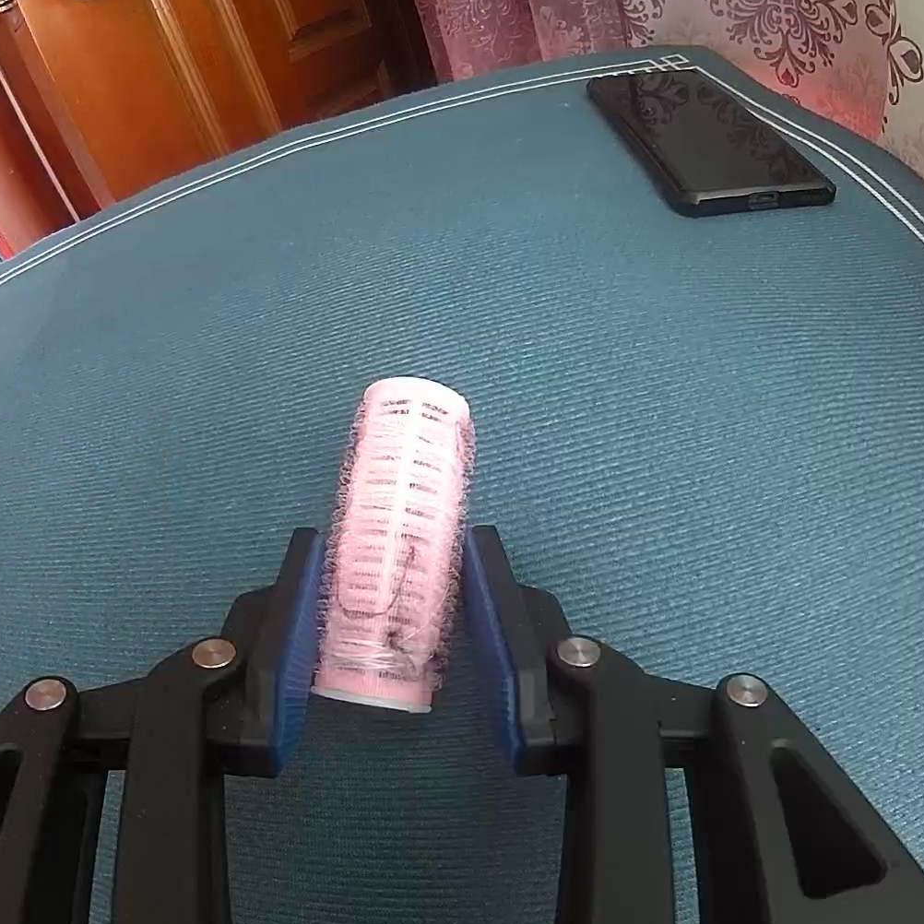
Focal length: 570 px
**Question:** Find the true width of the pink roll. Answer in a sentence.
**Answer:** To fit around the pink roll, the fingers should spread 3 cm.

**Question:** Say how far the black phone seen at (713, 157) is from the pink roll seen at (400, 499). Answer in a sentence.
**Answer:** The 3D distance between the black phone seen at (713, 157) and the pink roll seen at (400, 499) comes to 20 cm.

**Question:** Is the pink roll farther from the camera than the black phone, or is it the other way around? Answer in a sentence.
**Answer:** Of the pink roll and the black phone, the more distant from the viewpoint is the black phone.

